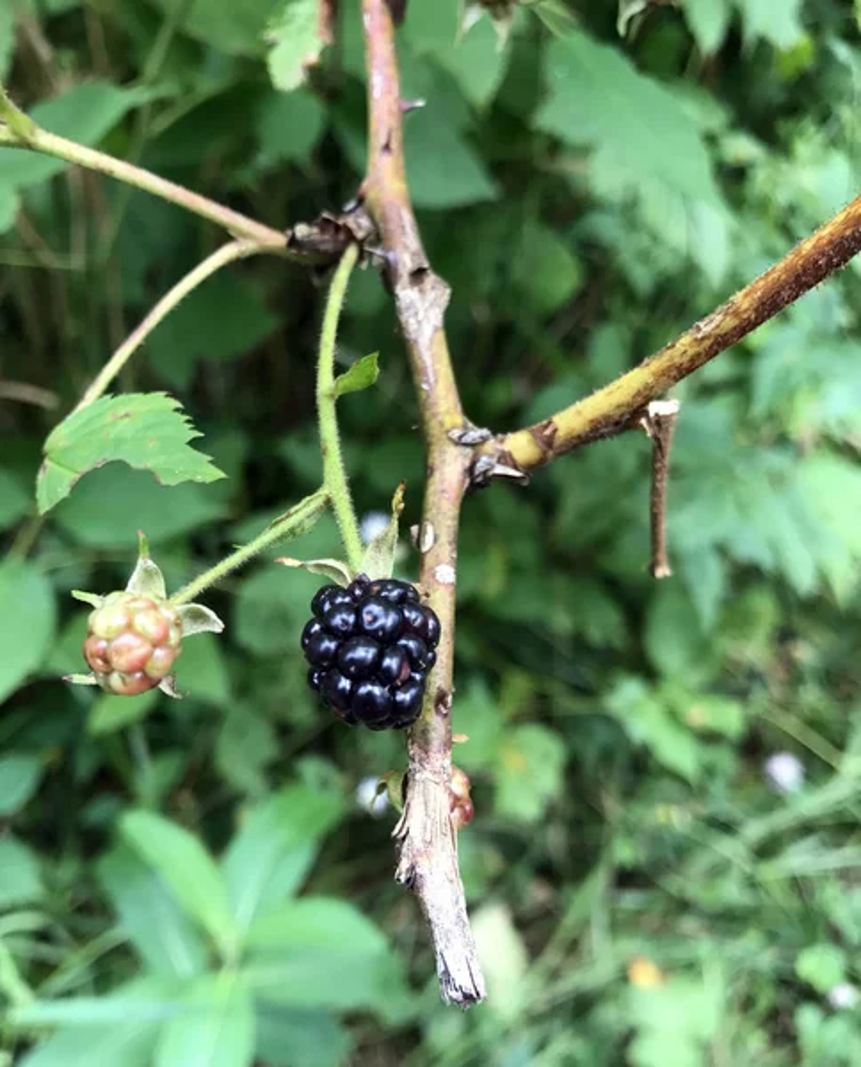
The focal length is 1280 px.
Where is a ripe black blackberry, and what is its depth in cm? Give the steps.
Location: (370, 651)
Edge pixels: (362, 575), (381, 728)
Apparent size = sqrt((381 - 362)^2 + (728 - 575)^2) = 154 px
Physical size ≈ 1.5 cm
Depth = focal length * physical size / apparent size = 1280 * 1.5 / 154 = 12.5 cm
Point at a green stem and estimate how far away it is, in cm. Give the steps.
Location: (328, 413)
Edge pixels: (349, 246), (356, 569)
Apparent size = sqrt((356 - 349)^2 + (569 - 246)^2) = 323 px
Physical size ≈ 3.6 cm
Depth = focal length * physical size / apparent size = 1280 * 3.6 / 323 = 14.3 cm
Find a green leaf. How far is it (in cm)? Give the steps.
Location: (121, 441)
Edge pixels: (45, 456), (200, 434)
Apparent size = sqrt((200 - 45)^2 + (456 - 434)^2) = 157 px
Physical size ≈ 1.8 cm
Depth = focal length * physical size / apparent size = 1280 * 1.8 / 157 = 14.7 cm
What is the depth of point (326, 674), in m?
0.131
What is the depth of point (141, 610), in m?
0.133
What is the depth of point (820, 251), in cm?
13.0
